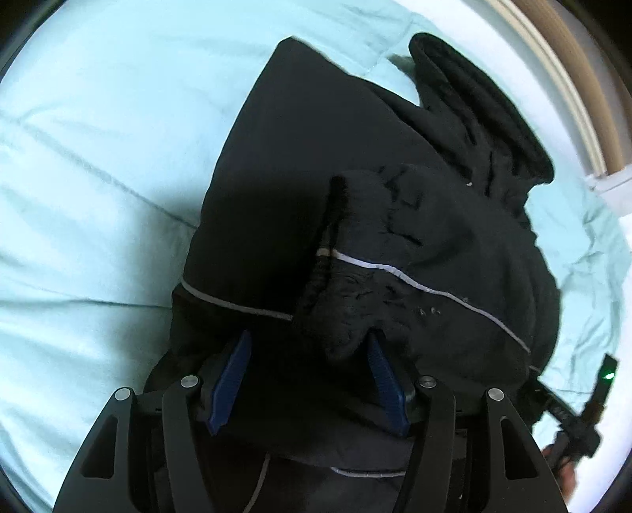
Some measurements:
The point at (352, 233): more than 0.2 m from the lens or not? (yes/no)
=> no
I'd like to know which is nearer the camera: the point at (361, 114) or the point at (432, 397).
=> the point at (432, 397)
Tell me the distance between the camera and the point at (311, 420).
=> 0.105 m
What distance separates the point at (426, 295) from the camera?
=> 0.126 m
